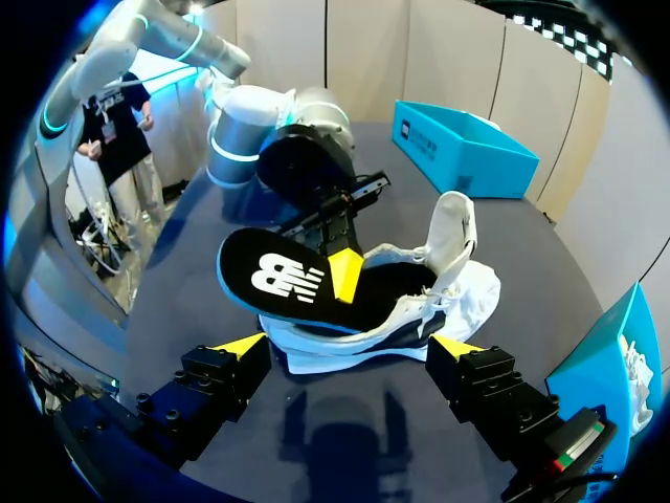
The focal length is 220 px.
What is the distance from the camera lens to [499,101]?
3.923 feet

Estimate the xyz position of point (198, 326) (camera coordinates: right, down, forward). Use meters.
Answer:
(-0.208, 0.095, 0.243)

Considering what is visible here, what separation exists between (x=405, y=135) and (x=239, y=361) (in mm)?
656

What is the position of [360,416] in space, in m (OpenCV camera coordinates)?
(0.012, 0.168, 0.189)

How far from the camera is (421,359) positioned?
228 mm

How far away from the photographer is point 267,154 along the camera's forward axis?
0.168 metres

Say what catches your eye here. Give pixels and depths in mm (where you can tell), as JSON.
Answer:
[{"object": "black insole", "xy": [298, 279], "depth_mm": 142}, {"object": "shoe", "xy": [439, 283]}]

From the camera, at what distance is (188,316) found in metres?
0.249

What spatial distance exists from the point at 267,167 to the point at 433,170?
1.342 feet

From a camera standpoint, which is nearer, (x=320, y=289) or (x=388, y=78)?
(x=320, y=289)

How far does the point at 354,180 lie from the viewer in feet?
0.696

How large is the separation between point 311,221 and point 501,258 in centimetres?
34.2

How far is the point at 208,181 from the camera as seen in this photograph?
1.587ft

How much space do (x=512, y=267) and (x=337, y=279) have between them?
34.2 centimetres

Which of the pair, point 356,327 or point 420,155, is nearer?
point 356,327

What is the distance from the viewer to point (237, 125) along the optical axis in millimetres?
226

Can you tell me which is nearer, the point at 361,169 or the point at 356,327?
the point at 356,327

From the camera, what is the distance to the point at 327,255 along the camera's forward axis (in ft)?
0.618
